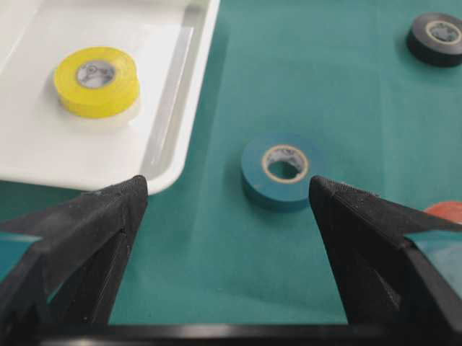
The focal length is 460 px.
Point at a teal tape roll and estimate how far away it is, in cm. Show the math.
Position in the image: (278, 194)
Edges: (242, 172), (323, 172)
Apparent size = 323 - 242 = 81 px
Actual size ~ 6.6 cm
Distance = focal length * actual size / apparent size = 460 * 6.6 / 81 = 37.5 cm
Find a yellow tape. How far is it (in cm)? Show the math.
Position in the image: (97, 86)
Edges: (56, 90), (136, 74)
Apparent size = sqrt((136 - 56)**2 + (90 - 74)**2) = 82 px
Actual size ~ 7.2 cm
Distance = focal length * actual size / apparent size = 460 * 7.2 / 82 = 40.4 cm
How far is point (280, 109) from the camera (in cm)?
43.7
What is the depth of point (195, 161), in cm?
39.8
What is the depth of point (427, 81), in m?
0.468
